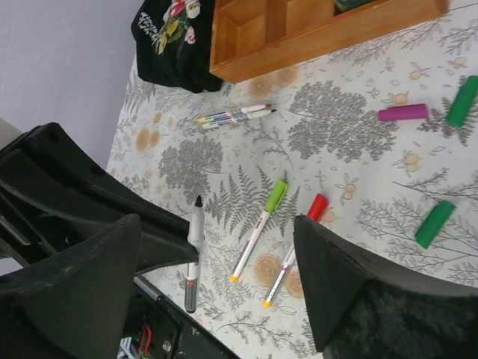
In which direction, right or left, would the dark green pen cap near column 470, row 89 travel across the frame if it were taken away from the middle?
Right.
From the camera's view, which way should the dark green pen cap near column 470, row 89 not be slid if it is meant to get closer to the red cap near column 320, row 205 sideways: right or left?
Right.
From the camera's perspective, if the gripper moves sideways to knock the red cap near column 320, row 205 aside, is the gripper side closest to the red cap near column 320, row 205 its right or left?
Right.
